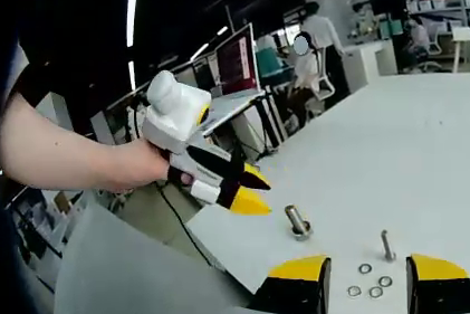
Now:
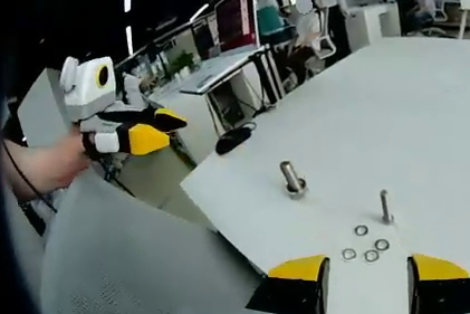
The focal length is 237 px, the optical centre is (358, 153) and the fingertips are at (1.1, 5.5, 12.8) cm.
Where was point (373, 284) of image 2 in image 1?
out of view
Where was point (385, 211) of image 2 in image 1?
[387, 249]
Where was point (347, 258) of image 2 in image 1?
[352, 294]
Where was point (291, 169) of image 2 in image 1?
[296, 212]
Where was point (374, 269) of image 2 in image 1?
[378, 305]
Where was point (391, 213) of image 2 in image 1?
[393, 251]
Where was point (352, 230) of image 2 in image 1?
[356, 269]
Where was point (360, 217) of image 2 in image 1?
[363, 256]
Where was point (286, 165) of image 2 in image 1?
[290, 209]
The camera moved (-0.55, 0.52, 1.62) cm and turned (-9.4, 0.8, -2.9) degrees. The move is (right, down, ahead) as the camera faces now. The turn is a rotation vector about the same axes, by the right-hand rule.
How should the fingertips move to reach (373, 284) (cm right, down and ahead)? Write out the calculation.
Match in image 1: out of view, so can't triangulate
Depth by eye ~ 24.4 cm
Right of the camera ~ 1.7 cm
Down from the camera ~ 15.2 cm
From the fingertips = (right, down, depth) - fingertips = (1.7, 15.2, 24.4) - (1.1, 5.5, 12.8) = (0.6, 9.7, 11.6) cm
Between the fingers? no
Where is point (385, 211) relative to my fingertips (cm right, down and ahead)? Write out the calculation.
Match in image 1: (387, 249)
Lens distortion: small
With the camera's turn undone = (387, 249) rotated by (9.4, -0.8, 2.9) degrees = (379, 207)
Parallax in x = 379 - 385 = -6 px, too small to triangulate
Depth by eye ~ 29.8 cm
Right of the camera ~ 3.5 cm
Down from the camera ~ 7.6 cm
From the fingertips = (right, down, depth) - fingertips = (3.5, 7.6, 29.8) - (1.1, 5.5, 12.8) = (2.4, 2.1, 17.0) cm
Between the fingers? no
